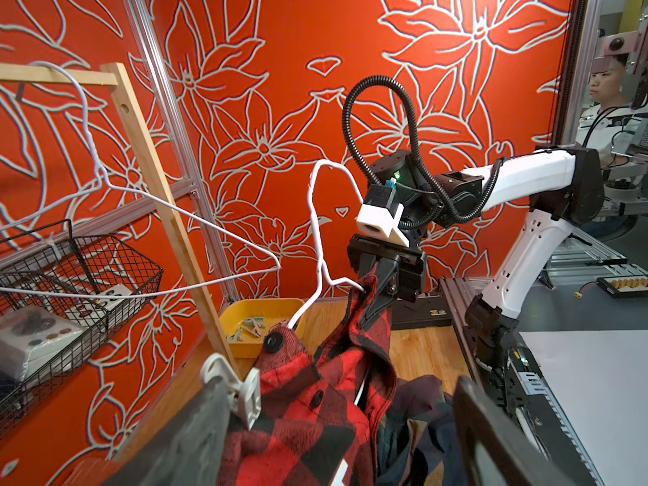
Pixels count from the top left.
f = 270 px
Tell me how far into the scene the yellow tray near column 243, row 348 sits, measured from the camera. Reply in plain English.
Looks like 71.0 centimetres.
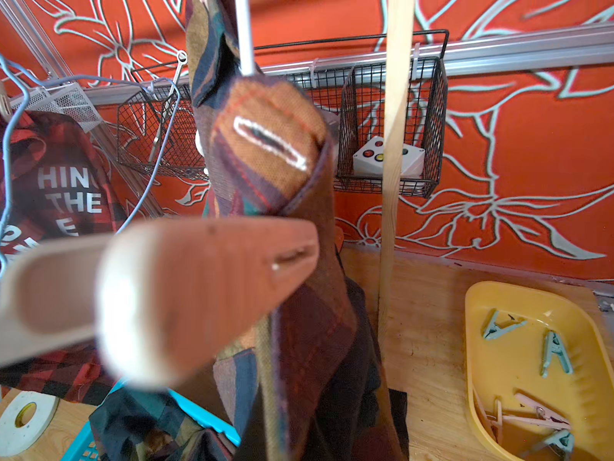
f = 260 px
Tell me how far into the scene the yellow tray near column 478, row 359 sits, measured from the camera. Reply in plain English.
Looks like 47.3 centimetres.
